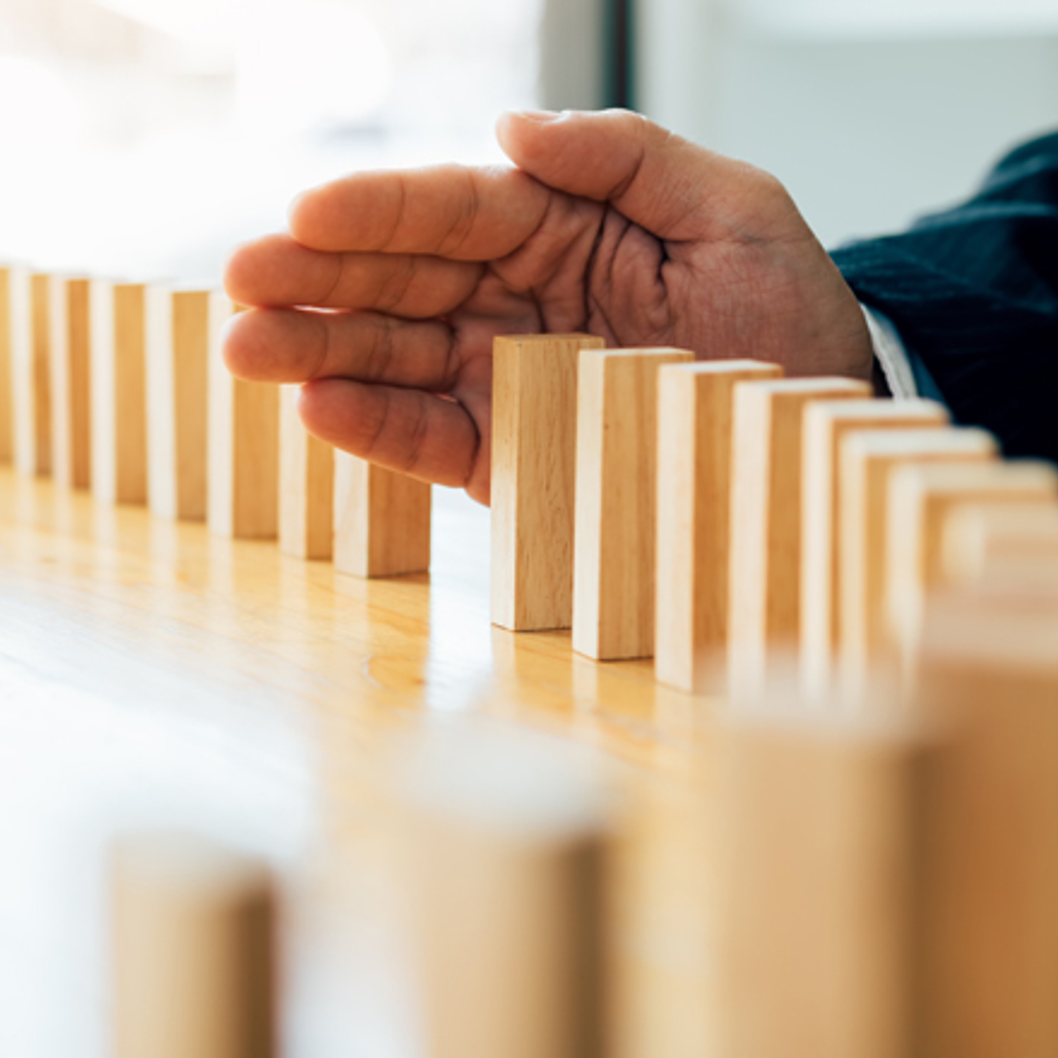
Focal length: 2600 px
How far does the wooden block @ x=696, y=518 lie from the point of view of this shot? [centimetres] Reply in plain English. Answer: Along the camera's viewing axis, the wooden block @ x=696, y=518 is 58.5cm out.
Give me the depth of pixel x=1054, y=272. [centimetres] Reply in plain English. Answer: Pixel x=1054, y=272 sits 75.3cm from the camera.
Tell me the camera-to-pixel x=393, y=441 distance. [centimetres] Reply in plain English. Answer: Pixel x=393, y=441 has a depth from the camera of 69.5cm.
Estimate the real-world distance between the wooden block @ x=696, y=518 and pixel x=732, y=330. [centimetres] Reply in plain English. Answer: Between the wooden block @ x=696, y=518 and pixel x=732, y=330, the distance is 16.3cm.
